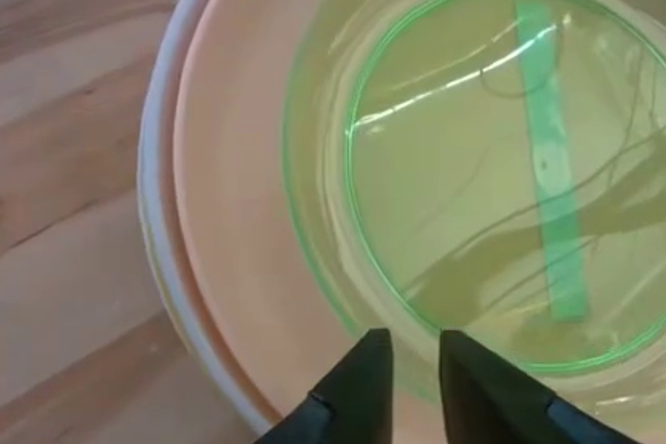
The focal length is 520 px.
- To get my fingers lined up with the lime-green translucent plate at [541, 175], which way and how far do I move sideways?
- right 44 millimeters
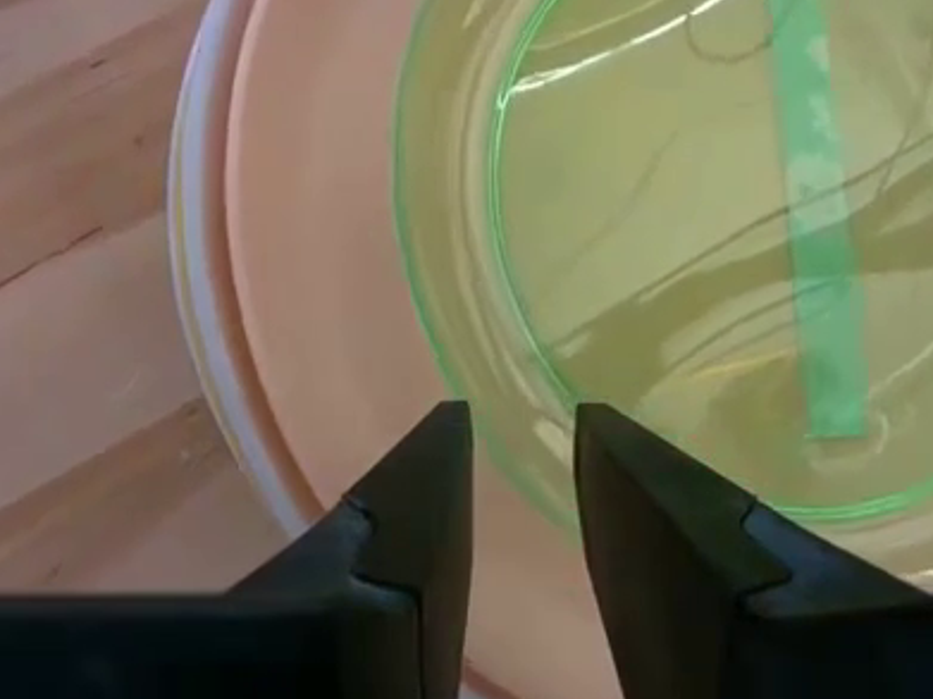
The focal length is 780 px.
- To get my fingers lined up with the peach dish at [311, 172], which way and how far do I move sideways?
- left 34 millimeters
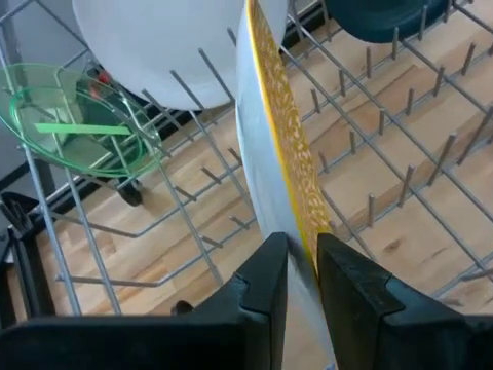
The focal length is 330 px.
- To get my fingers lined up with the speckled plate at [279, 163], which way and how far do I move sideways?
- left 8 millimeters
